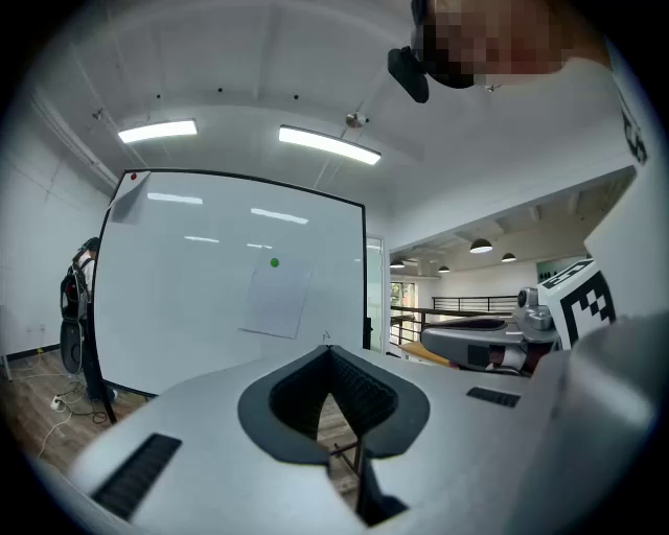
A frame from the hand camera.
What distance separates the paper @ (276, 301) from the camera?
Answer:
Approx. 540 millimetres.
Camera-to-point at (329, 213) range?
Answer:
Approx. 694 millimetres.
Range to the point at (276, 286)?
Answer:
Approx. 549 millimetres.
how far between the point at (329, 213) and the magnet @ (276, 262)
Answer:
Approx. 326 millimetres.
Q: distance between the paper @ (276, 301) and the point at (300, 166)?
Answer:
Approx. 2725 millimetres.
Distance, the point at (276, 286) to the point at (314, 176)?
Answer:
Approx. 2767 millimetres.
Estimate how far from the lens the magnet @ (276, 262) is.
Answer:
Approx. 561 millimetres.
